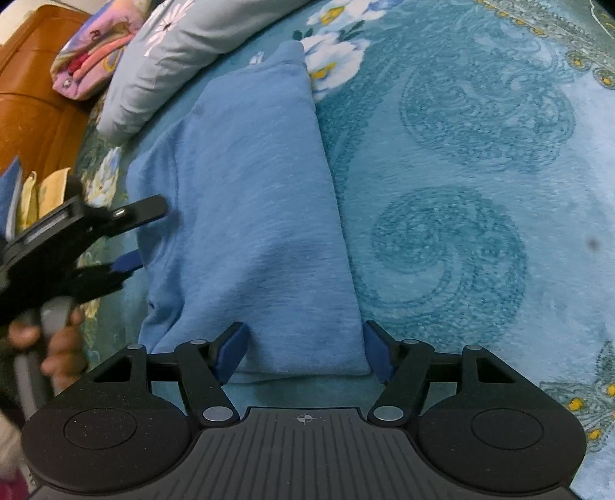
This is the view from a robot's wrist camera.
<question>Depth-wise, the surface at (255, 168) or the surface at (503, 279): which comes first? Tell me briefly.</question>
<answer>The surface at (503, 279).</answer>
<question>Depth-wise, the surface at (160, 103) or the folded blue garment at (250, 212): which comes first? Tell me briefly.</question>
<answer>The folded blue garment at (250, 212).</answer>
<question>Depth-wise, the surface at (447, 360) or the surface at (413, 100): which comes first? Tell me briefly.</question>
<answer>The surface at (447, 360).</answer>
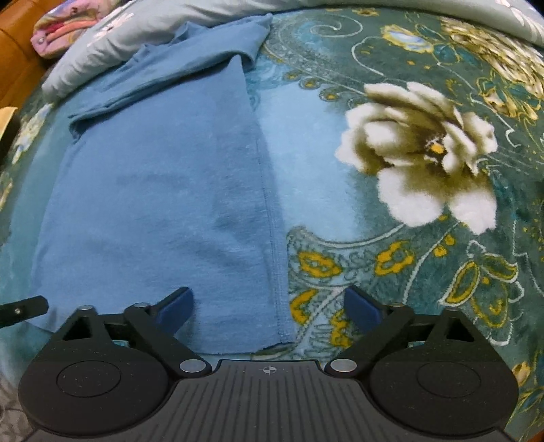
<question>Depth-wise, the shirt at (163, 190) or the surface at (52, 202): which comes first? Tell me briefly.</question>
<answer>The shirt at (163, 190).</answer>
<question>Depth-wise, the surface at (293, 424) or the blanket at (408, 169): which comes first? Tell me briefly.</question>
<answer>The surface at (293, 424).</answer>
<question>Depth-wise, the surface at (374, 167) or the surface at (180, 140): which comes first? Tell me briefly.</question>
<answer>The surface at (374, 167).</answer>
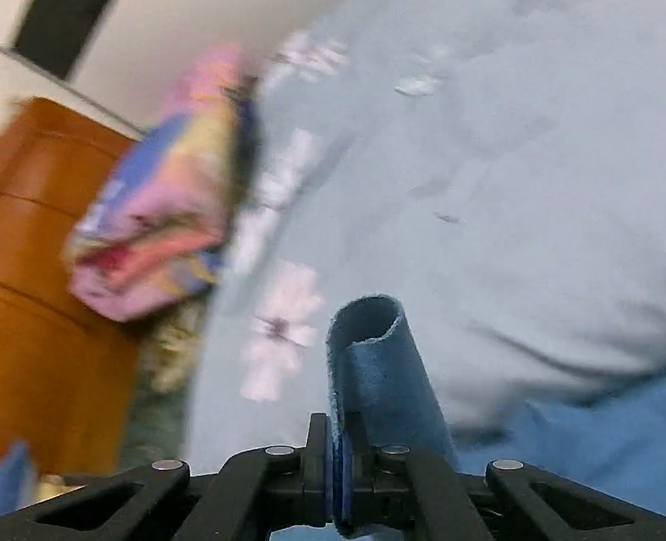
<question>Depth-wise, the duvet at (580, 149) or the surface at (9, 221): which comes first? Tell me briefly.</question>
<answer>The duvet at (580, 149).</answer>
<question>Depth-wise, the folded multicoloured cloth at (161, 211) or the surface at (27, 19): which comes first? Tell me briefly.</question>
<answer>The folded multicoloured cloth at (161, 211).</answer>
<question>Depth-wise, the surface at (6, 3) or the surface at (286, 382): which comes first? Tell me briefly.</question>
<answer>The surface at (286, 382).</answer>
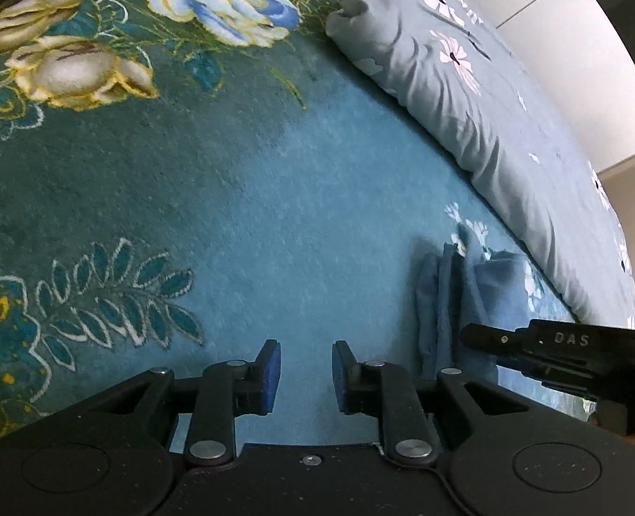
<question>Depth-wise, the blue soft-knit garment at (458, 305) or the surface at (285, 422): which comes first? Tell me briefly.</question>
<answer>The surface at (285, 422).</answer>
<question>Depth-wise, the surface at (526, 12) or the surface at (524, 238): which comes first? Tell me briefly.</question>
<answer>The surface at (524, 238).</answer>
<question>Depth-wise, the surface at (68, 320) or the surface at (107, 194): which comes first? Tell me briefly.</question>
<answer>The surface at (68, 320).</answer>
